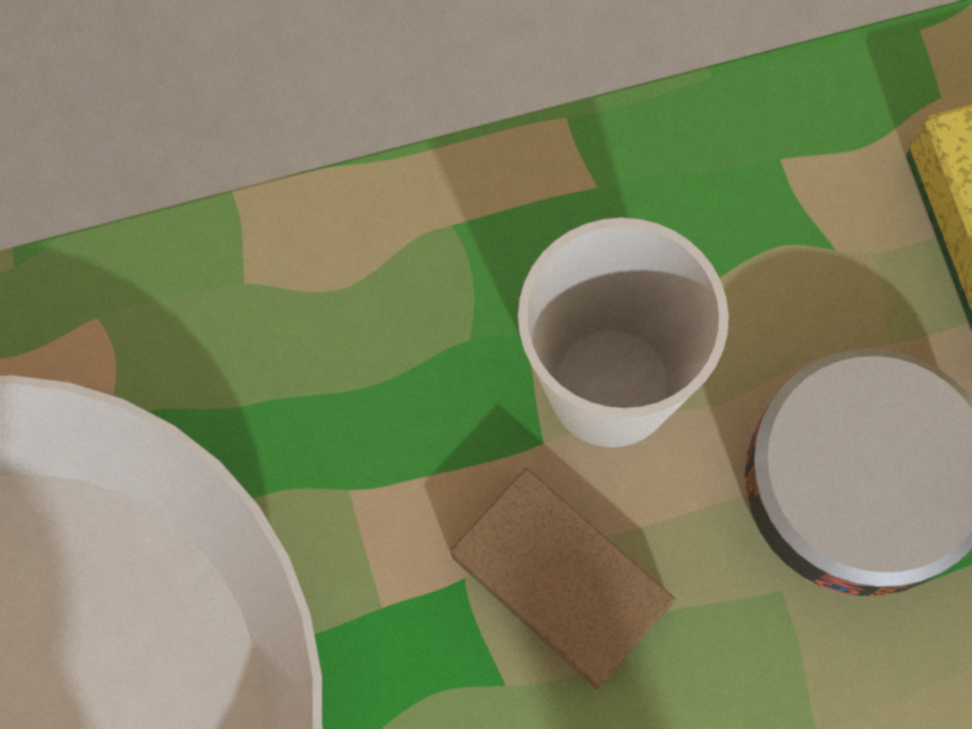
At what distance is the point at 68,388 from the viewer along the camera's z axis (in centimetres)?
52.7

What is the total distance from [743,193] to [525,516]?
0.159 m

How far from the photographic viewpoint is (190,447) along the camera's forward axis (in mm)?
520

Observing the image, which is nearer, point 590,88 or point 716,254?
point 716,254

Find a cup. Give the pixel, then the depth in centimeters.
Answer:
(621, 327), 56.5 centimeters

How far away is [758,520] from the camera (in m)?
0.539

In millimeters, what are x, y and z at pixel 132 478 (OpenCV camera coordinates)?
(-130, 42, 549)

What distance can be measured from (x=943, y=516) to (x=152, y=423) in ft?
0.905

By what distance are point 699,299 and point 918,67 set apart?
0.559ft

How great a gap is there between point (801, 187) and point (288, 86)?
0.928 metres

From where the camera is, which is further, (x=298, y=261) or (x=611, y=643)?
(x=298, y=261)

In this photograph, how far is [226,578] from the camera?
54.5 cm

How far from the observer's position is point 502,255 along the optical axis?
0.584 meters

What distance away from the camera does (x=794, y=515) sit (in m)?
0.516

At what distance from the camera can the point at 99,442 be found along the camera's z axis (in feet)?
1.777

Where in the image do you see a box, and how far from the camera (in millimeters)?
(561, 577), 527 millimeters

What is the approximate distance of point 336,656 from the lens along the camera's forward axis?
542 millimetres

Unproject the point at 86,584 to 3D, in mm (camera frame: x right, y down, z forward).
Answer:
(-146, 81, 549)

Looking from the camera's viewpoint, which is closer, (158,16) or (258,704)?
(258,704)
